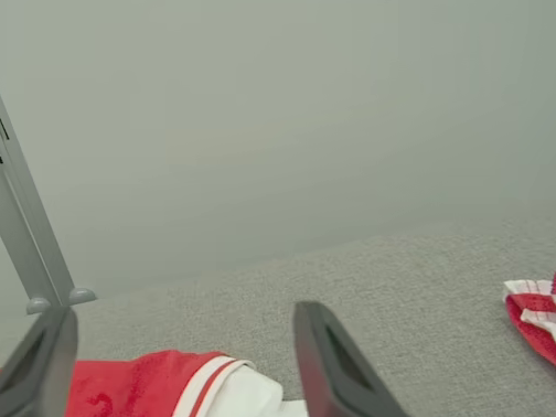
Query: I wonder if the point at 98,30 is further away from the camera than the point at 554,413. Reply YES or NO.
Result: YES
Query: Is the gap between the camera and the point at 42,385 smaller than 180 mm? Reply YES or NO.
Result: YES
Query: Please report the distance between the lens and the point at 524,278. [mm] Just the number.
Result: 370
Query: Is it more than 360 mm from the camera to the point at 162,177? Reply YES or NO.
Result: YES
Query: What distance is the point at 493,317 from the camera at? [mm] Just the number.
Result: 333
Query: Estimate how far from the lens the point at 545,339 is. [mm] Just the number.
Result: 296
